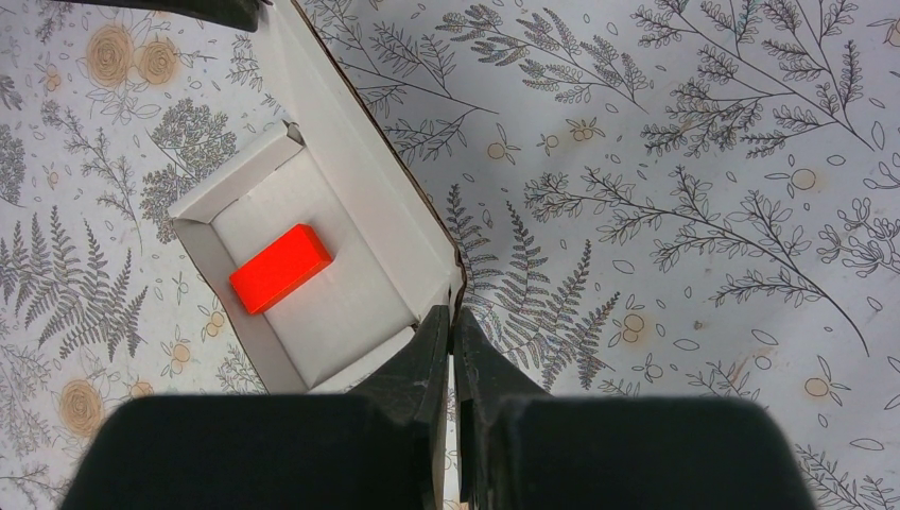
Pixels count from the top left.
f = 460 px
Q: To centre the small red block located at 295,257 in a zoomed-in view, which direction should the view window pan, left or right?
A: Left
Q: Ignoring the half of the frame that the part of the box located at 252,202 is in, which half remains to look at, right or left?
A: Right
